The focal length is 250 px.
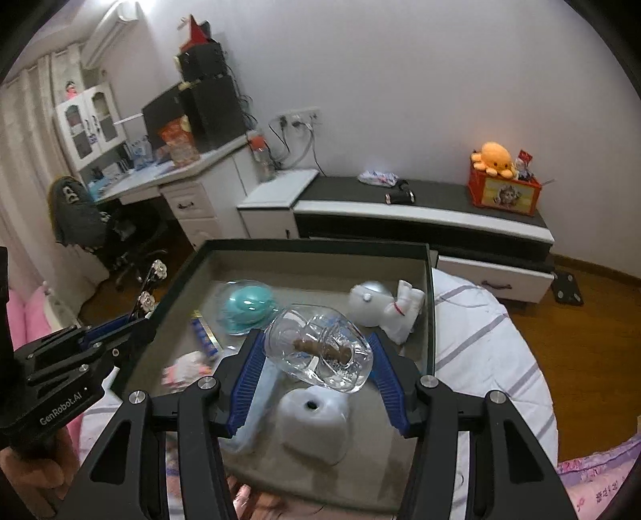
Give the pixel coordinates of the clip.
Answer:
(148, 303)

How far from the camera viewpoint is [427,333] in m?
0.176

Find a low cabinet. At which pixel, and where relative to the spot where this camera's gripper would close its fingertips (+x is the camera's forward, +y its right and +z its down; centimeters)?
[421, 208], offset (78.4, 42.5, -30.2)

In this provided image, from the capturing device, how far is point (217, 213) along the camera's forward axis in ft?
3.425

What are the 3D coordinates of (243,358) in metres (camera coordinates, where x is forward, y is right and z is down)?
(0.089, -0.028, 0.033)

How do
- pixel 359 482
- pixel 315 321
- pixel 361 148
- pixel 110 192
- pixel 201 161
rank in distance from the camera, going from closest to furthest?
pixel 315 321
pixel 359 482
pixel 201 161
pixel 361 148
pixel 110 192

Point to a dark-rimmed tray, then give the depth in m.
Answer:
(316, 246), 0.268 m

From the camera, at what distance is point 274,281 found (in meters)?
0.303

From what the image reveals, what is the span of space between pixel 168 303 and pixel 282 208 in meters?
0.881

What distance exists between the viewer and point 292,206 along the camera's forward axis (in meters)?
1.073

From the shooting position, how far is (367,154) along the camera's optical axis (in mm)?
1118

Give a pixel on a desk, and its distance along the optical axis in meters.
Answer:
(176, 176), 0.906 meters

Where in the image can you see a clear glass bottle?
[320, 346]

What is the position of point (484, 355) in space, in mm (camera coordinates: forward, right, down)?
(184, 159, 77)

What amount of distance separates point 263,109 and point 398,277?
1.285 m

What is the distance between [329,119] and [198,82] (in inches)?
26.22

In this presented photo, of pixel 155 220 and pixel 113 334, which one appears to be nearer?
pixel 113 334

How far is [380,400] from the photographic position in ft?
0.598

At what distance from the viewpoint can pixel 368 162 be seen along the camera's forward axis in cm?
114.9

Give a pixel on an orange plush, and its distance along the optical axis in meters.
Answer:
[494,159], 0.712 meters

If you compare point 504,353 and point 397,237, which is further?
point 397,237

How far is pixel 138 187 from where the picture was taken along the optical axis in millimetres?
1045

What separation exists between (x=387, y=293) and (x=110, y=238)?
73.83 inches
